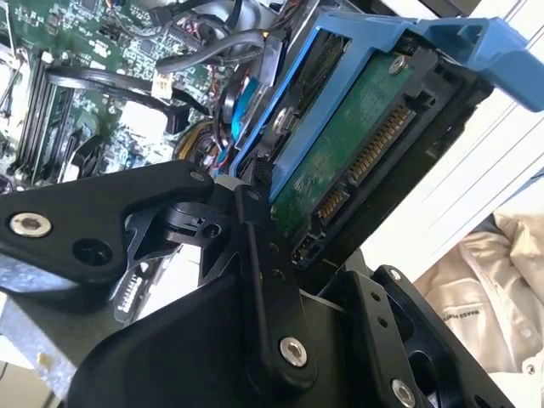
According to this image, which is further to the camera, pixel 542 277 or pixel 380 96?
pixel 542 277

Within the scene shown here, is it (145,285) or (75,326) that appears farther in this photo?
(145,285)

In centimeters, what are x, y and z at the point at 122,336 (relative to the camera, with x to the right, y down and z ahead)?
(-2.6, 2.3, 5.9)

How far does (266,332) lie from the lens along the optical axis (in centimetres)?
6.4

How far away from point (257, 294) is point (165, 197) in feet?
0.124

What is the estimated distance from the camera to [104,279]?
0.062 meters

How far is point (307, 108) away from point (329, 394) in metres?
0.106

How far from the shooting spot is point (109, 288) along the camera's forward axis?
0.063m

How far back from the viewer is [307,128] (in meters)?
0.130

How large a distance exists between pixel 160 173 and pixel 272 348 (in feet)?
0.192

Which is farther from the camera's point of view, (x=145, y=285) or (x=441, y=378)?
(x=145, y=285)

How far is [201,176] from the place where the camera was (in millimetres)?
106

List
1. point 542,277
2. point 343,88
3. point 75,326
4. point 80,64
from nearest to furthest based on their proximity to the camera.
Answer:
point 75,326, point 343,88, point 80,64, point 542,277

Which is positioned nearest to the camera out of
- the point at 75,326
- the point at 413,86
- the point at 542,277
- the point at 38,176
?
the point at 75,326

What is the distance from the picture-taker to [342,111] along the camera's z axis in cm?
11.3

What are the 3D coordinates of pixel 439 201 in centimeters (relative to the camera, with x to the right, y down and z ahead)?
(22.4, -0.3, 44.6)

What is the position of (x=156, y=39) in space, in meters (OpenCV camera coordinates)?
(-0.110, -0.158, 0.323)

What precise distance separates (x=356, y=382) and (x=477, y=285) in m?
0.679

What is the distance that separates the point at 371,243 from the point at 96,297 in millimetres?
458

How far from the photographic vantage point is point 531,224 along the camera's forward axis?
2.312 feet

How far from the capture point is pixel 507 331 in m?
0.593

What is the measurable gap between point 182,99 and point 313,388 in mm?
220

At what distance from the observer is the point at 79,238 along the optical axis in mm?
65
